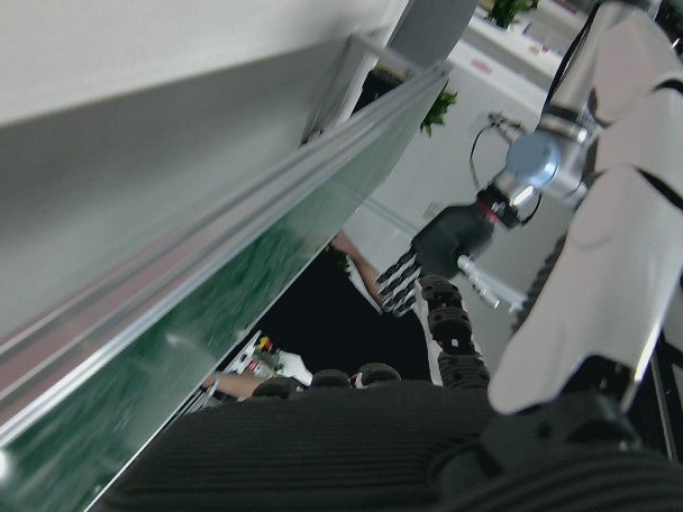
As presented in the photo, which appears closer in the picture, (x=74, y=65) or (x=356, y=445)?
(x=356, y=445)

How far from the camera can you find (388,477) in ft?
0.254

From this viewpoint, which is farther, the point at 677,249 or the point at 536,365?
the point at 677,249

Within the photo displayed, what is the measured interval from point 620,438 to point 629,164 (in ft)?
0.394

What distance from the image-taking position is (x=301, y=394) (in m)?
0.100

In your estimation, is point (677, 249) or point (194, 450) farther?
point (677, 249)

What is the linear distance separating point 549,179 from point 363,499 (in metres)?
0.707

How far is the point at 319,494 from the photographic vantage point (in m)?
0.076

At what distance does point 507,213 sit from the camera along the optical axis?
2.501 ft

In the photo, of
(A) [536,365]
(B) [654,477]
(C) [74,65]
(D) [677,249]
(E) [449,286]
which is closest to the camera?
(B) [654,477]

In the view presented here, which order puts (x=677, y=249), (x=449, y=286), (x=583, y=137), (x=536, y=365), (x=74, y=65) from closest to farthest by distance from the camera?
(x=536, y=365)
(x=677, y=249)
(x=449, y=286)
(x=74, y=65)
(x=583, y=137)

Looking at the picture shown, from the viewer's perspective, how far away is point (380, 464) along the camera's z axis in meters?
0.080

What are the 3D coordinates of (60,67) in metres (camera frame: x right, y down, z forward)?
(-0.197, -0.132, 0.364)

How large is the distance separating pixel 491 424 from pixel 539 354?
0.067 ft

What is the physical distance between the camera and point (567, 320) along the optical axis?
0.099 metres

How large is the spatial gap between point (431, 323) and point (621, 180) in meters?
0.090

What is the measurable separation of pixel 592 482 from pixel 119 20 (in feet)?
1.401

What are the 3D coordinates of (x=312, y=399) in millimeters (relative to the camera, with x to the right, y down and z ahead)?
(-5, 26, 95)

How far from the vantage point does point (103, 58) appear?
0.397 m

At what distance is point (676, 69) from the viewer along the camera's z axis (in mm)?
265

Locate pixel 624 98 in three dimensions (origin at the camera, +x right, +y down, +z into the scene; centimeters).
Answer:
(15.2, -8.5, 27.8)

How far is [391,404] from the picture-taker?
0.094 metres
